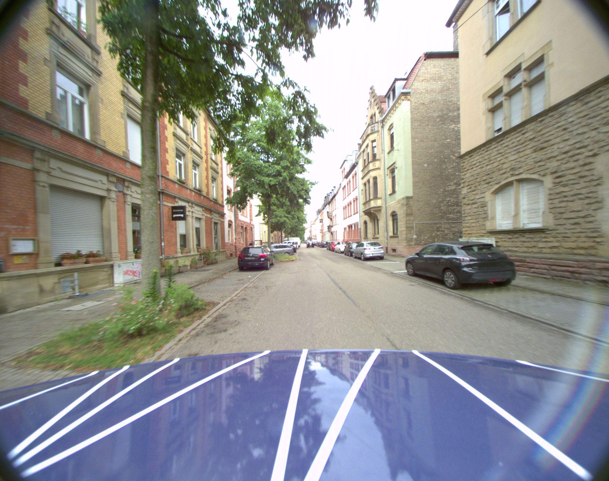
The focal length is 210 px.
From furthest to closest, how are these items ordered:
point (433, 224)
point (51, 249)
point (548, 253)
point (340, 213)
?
point (340, 213) > point (433, 224) > point (548, 253) > point (51, 249)

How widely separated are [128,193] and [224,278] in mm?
5378

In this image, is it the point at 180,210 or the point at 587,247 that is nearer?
the point at 587,247

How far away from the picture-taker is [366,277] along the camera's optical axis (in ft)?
32.5

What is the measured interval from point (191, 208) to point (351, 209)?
24.5 metres

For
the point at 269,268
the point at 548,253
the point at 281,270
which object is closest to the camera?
the point at 548,253

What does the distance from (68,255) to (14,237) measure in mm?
1507

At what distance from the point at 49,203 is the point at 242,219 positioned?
769 inches

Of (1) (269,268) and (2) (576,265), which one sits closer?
(2) (576,265)

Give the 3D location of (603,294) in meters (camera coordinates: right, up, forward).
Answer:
(7.64, -1.31, 5.48)

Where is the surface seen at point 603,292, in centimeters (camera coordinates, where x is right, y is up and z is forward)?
(770, -129, 554)

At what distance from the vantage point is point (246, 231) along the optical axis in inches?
1106

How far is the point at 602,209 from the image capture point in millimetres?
5572

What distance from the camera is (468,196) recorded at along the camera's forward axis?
9.98 m

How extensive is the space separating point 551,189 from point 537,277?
2873mm

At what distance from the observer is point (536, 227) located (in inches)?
288

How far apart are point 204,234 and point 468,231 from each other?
15.9 metres

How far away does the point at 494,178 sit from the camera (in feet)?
28.2

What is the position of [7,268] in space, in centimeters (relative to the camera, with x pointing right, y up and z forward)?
(-720, -62, 516)

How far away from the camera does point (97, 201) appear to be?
769cm

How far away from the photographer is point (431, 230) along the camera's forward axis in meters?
15.8

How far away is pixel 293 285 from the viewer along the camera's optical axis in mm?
8418
